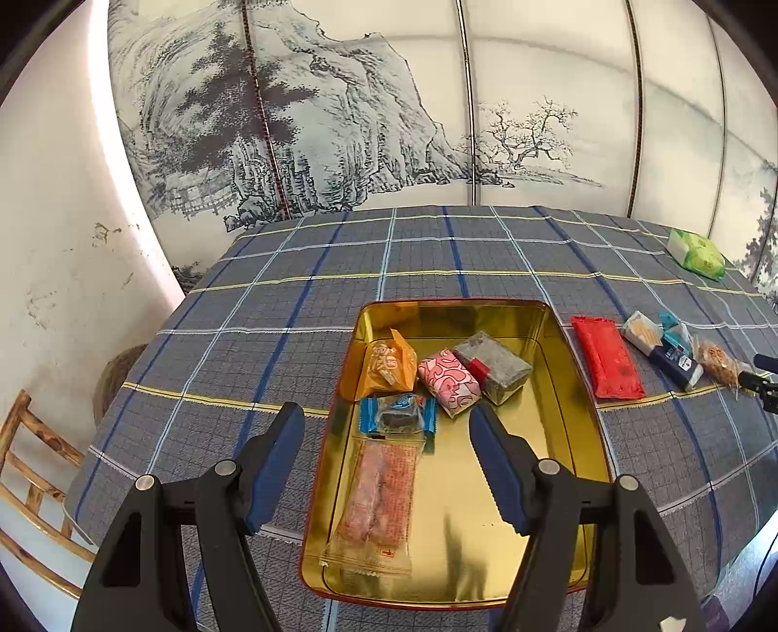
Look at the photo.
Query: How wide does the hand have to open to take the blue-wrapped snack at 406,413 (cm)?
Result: 3.0 cm
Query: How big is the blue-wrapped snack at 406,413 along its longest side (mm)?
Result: 58 mm
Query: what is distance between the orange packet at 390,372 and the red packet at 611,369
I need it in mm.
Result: 213 mm
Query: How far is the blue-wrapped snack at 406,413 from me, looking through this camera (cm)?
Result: 21.1 cm
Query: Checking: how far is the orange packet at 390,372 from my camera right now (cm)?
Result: 23.4 cm
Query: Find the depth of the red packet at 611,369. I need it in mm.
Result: 226 mm
